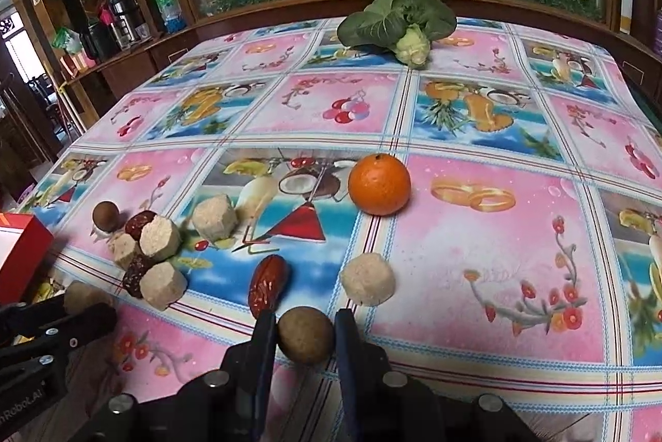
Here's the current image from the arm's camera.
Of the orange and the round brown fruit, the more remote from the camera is the orange.
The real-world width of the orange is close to 3 cm.
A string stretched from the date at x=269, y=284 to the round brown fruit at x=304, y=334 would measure 4 cm.
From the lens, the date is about 14 cm away.
